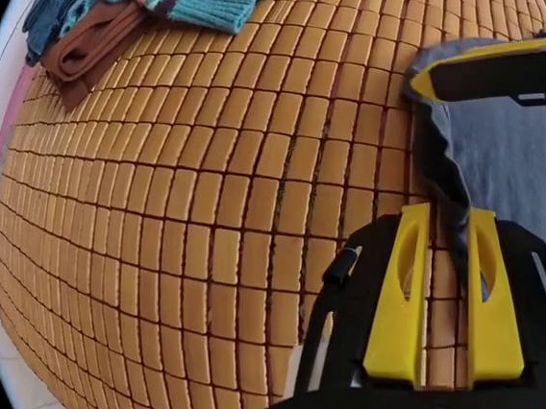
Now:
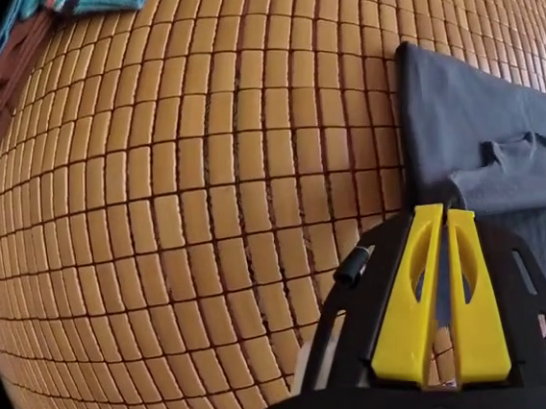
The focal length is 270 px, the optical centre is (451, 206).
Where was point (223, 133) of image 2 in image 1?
[302, 180]
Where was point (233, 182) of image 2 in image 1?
[302, 234]
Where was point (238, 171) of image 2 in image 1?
[311, 223]
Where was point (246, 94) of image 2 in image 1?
[333, 145]
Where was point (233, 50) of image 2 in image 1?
[327, 96]
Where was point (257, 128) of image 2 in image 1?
[338, 183]
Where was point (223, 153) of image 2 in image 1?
[298, 200]
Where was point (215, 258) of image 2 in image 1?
[267, 305]
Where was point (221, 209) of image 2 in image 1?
[284, 258]
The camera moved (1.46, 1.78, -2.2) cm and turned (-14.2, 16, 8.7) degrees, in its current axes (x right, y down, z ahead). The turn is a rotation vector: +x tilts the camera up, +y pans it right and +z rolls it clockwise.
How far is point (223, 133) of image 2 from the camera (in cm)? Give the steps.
Same point in image 1: (302, 180)
Lens distortion: too large to triangulate
Estimated depth ≈ 16.4 cm
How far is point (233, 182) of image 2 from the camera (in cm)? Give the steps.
Same point in image 1: (302, 234)
Lens distortion: too large to triangulate
Estimated depth ≈ 16.8 cm
